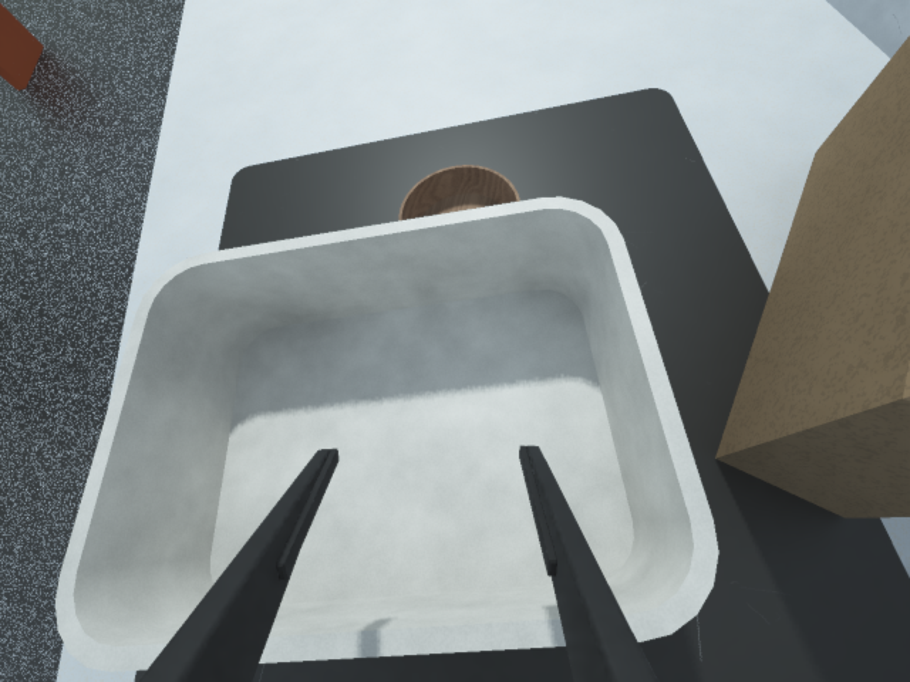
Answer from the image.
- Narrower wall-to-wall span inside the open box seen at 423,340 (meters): 0.17 m
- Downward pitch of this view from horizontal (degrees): 65°
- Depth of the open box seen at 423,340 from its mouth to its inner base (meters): 0.08 m
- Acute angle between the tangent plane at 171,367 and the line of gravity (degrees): 0°
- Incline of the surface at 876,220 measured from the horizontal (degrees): 90°
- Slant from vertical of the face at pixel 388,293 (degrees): 0°
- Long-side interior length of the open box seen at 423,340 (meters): 0.24 m
